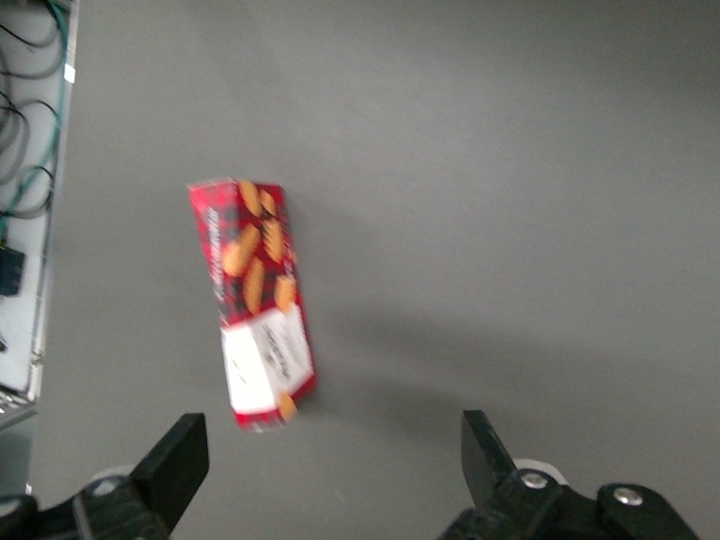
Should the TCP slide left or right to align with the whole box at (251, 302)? left
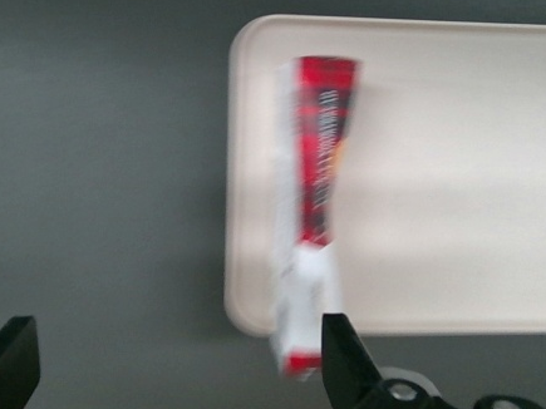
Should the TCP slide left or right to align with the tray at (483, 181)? right
